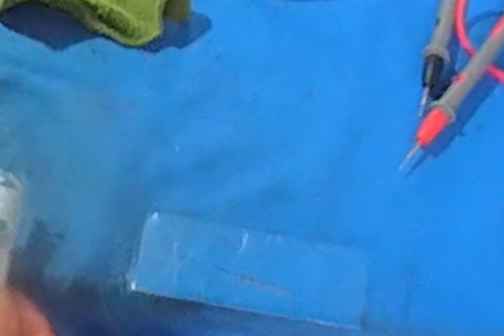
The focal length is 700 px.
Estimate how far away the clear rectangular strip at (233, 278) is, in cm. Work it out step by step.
Endpoints: (137, 250), (365, 292)
Physical size ≈ 11.5 cm
Size in the image = √((365 − 137)² + (292 − 250)²) = 232 px
Depth = focal length × physical size / size in the image = 700 × 11.5 / 232 = 34.7 cm
